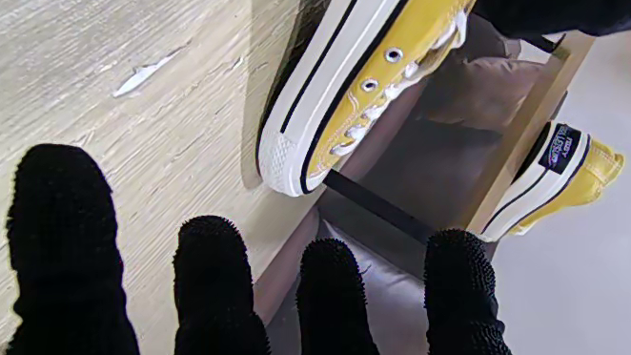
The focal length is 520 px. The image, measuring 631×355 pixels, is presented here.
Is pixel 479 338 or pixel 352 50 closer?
pixel 479 338

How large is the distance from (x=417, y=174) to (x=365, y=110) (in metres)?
0.41

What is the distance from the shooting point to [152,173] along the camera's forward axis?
0.788 ft

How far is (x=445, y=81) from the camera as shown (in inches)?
31.11

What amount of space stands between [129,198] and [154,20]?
84 mm

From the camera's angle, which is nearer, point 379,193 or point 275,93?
point 275,93

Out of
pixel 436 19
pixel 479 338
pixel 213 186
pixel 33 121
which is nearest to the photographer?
pixel 479 338

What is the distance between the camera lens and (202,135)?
0.27 m

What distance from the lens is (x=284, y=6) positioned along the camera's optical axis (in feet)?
0.91

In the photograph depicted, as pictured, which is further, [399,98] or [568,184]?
[399,98]

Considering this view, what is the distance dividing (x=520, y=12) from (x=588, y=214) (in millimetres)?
548

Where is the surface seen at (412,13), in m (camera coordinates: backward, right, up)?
(-0.245, 0.045, 0.075)

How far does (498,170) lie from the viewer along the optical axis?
43.2cm

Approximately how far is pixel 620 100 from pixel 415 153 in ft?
1.18

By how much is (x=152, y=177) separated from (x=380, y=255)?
412mm

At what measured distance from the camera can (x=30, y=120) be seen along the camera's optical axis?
6.12 inches

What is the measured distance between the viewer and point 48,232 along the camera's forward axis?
3.06 inches

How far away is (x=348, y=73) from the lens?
0.27 metres

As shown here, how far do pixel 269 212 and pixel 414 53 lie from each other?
257 millimetres

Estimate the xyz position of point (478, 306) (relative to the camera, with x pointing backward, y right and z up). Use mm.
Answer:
(-101, 32, -26)

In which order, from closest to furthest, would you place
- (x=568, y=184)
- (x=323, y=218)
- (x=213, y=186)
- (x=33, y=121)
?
(x=33, y=121) < (x=213, y=186) < (x=568, y=184) < (x=323, y=218)

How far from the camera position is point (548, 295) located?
61.4cm

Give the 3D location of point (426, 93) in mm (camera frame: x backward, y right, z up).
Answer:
(-771, 164, 123)
